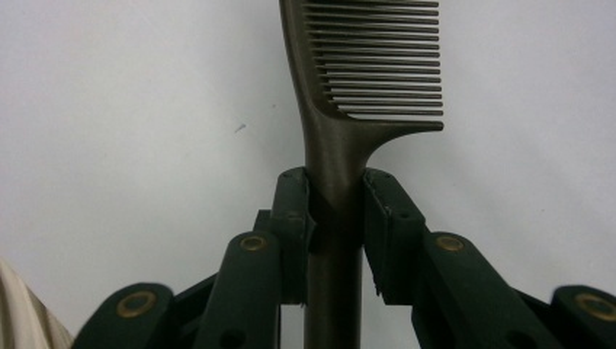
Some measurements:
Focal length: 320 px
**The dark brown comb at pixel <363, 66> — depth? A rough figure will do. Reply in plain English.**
It's 82mm away.

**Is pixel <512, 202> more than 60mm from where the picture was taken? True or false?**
True

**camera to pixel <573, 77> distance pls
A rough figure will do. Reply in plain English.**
I'd say 156mm.

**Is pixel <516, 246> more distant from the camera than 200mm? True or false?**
False

